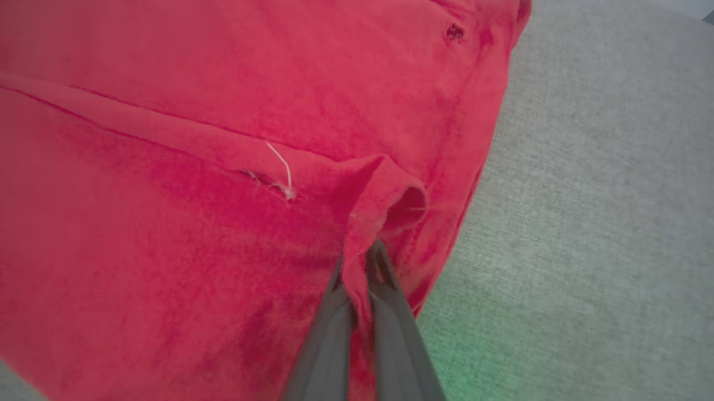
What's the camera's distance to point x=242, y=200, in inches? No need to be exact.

4 in

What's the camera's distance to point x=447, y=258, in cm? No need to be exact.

11 cm

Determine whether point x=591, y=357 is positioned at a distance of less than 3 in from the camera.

no

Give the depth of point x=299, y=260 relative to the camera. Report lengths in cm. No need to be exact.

10 cm

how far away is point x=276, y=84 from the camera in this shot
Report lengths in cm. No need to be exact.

13 cm

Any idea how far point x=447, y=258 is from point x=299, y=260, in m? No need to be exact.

0.06 m

